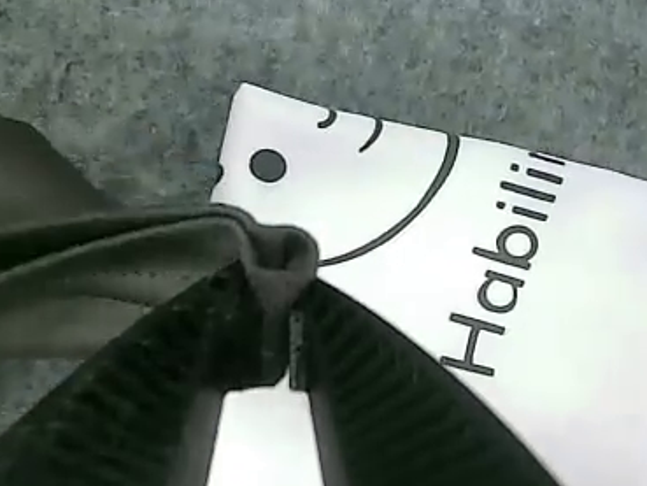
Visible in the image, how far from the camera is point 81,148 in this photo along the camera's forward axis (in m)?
0.23

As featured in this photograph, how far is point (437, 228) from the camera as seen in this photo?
236mm

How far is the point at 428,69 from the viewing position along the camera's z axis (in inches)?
9.72

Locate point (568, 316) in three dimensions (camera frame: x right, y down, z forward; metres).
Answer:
(0.074, 0.022, 0.245)

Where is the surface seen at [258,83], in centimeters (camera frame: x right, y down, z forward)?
(-2.0, -4.8, 23.9)

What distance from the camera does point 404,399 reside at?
0.11 metres

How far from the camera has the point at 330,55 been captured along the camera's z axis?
0.791 ft

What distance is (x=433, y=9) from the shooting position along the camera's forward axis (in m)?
0.24

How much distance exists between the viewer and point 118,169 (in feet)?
0.78

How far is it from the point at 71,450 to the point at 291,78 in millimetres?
166

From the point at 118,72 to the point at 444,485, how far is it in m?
0.18

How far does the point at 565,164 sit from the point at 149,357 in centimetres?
16.4

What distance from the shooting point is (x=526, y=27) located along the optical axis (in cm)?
25.0

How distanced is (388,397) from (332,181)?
0.13 metres

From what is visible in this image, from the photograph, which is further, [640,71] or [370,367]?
[640,71]

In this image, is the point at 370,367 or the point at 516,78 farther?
the point at 516,78

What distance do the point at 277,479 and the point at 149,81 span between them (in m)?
0.12

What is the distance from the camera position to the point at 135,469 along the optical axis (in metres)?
0.09

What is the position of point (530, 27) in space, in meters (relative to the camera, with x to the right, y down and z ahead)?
(0.066, -0.069, 0.250)

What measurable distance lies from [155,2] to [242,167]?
56 mm
